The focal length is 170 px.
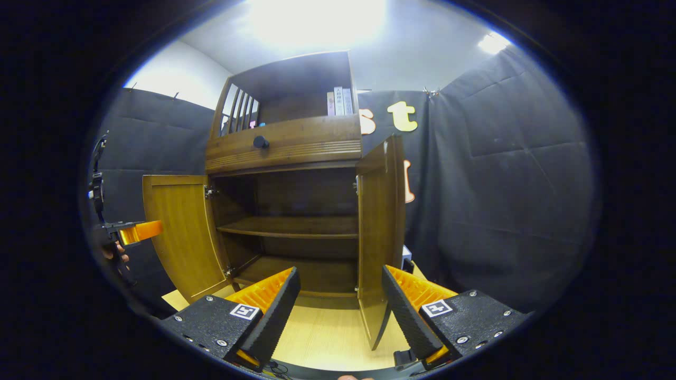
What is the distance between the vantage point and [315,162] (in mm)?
439

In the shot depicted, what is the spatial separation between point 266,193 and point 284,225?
302 mm

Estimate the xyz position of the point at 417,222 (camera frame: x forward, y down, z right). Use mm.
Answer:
(987, 209, 502)

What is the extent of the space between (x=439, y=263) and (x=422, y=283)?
0.946 metres

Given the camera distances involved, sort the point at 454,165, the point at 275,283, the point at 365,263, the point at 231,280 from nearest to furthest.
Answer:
the point at 275,283, the point at 365,263, the point at 231,280, the point at 454,165

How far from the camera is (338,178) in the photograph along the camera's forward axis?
0.719 metres

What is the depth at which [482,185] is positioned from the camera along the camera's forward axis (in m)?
0.536

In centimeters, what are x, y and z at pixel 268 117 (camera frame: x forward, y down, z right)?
(78.4, -47.7, -39.2)

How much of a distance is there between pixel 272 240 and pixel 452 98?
1398 mm

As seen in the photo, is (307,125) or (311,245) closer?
(307,125)

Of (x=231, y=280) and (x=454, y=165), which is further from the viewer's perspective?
(x=454, y=165)

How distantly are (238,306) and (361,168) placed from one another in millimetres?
353

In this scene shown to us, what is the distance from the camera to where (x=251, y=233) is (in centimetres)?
47.5

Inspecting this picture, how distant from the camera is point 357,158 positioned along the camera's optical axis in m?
0.424

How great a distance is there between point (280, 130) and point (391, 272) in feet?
1.594

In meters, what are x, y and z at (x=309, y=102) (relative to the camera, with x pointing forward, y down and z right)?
(0.757, -0.546, -0.155)

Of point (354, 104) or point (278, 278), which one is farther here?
point (354, 104)

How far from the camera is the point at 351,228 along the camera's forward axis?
488 millimetres

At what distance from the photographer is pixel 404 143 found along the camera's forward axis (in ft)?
3.285

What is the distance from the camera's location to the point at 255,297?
85 mm

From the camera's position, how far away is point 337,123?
1.409ft

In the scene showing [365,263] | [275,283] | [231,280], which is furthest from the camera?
[231,280]

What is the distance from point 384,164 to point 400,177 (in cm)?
4.1
